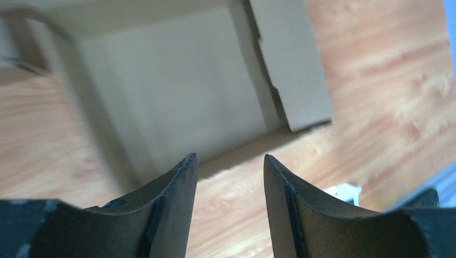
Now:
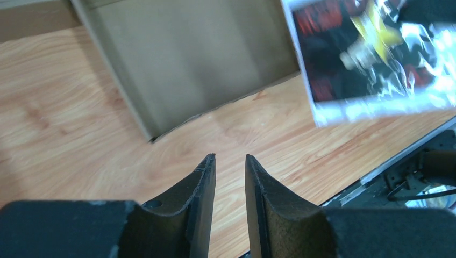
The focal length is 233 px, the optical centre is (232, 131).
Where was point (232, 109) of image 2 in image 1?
[220, 177]
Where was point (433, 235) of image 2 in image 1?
on the gripper
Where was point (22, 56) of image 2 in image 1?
out of view
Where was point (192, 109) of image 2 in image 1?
hidden
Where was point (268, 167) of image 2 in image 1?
[253, 236]
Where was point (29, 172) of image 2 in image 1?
out of view
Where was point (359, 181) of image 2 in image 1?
hidden
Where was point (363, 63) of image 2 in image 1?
hidden
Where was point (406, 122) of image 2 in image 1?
[392, 182]
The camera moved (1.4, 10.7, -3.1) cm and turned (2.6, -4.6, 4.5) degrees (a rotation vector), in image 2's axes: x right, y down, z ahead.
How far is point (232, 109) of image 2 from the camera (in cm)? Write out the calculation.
Match in image 1: (220, 177)
Lens distortion: small
Corrected for the turn = (220, 177) rotated by (-2.6, 4.6, -4.5) degrees = (243, 188)
Disparity in y = 188 - 109 = 79 px
Pixels from centre = 188 - 131 = 57 px
Depth = (focal length × move down - pixels from centre × move ahead) / disparity = (233 × 10.7 - 57 × (-3.1)) / 79 = (2493.1 - (-176.7)) / 79 = 2669.8 / 79 = 33.8 cm
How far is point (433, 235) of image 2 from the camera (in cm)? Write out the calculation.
Match in image 1: it moves with the camera, so can't triangulate
Estimated depth ≈ 3.1 cm
